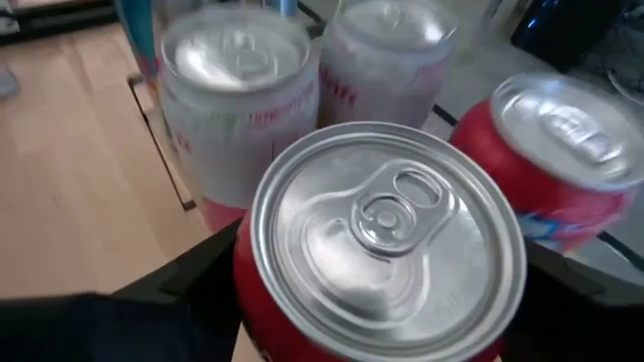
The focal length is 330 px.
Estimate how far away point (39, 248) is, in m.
0.336
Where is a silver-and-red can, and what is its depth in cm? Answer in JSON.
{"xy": [239, 92], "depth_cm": 11.3}
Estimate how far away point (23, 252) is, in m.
0.333
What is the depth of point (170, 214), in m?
0.377
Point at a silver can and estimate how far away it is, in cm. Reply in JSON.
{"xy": [387, 35], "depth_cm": 14.6}
